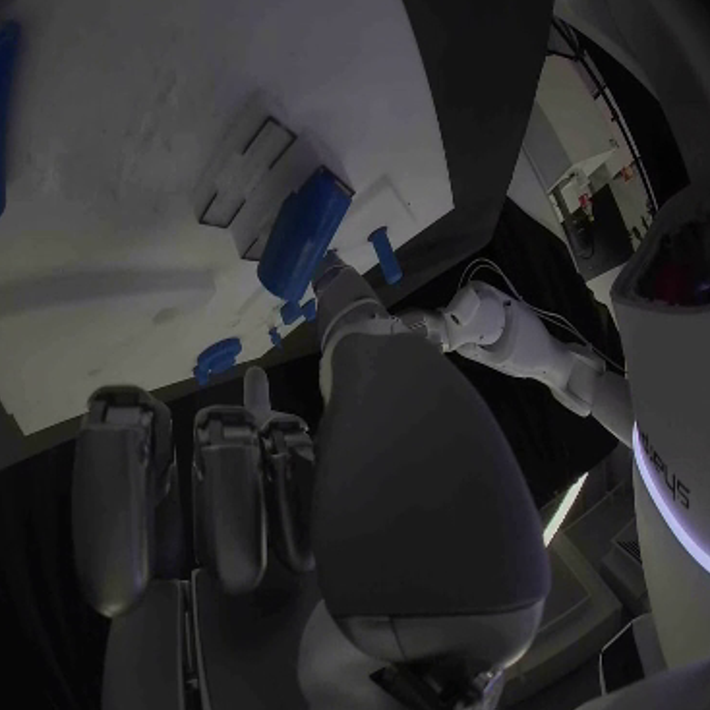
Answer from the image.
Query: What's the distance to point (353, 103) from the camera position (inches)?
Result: 4.1
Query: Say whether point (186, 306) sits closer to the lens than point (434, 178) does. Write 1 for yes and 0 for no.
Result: 1
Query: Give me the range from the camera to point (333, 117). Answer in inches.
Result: 4.2
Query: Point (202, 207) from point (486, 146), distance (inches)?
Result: 9.1
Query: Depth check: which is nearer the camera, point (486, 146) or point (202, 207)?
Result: point (202, 207)
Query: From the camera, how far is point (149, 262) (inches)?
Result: 4.5
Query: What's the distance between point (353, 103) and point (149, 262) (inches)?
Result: 5.0
